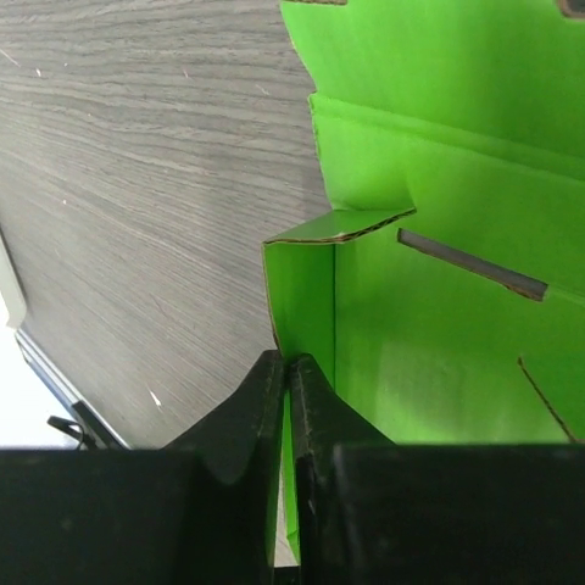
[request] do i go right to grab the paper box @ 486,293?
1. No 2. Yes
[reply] 2
